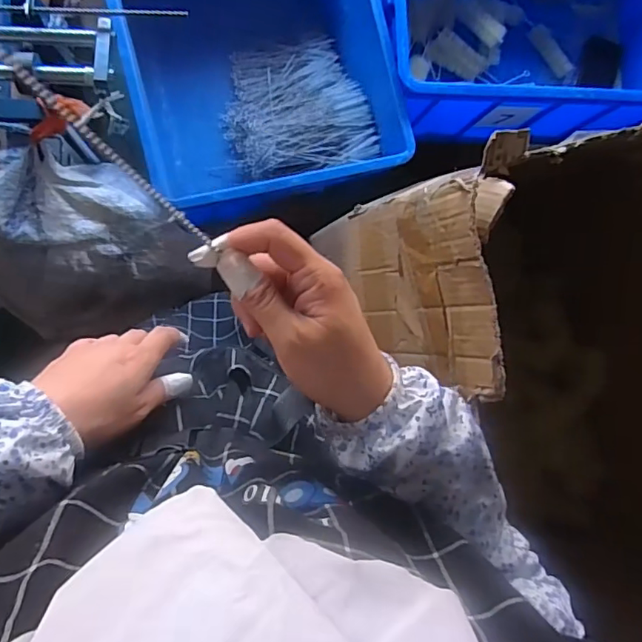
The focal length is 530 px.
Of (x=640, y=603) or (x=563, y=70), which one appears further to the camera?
(x=563, y=70)

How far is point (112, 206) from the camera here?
71.5 centimetres

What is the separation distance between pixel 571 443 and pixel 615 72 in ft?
2.55

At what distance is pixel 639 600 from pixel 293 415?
722 mm

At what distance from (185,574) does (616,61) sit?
129.0cm

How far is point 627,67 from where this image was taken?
42.46 inches

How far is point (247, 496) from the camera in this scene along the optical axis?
0.26 m

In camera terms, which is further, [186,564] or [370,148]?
[370,148]

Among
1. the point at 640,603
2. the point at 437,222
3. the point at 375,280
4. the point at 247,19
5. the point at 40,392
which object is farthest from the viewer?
the point at 247,19

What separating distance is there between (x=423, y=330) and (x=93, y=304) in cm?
56.3

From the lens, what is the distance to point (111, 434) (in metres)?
0.33

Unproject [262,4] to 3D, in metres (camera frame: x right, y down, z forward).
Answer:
(-0.119, -0.632, 1.033)

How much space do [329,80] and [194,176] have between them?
0.31 metres

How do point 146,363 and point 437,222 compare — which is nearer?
point 146,363

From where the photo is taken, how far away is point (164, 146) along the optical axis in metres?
1.00

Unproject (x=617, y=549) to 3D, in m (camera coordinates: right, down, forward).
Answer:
(0.441, 0.341, 0.827)

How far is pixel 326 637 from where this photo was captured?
16.4cm

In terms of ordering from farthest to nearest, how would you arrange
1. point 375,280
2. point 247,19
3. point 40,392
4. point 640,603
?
point 247,19, point 640,603, point 375,280, point 40,392

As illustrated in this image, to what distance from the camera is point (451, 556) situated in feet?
0.92

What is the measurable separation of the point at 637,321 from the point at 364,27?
0.62 m

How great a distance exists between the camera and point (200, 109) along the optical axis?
984 mm

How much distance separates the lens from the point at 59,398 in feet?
1.00

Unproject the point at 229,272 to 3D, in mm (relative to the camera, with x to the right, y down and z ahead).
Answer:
(-47, -25, 267)
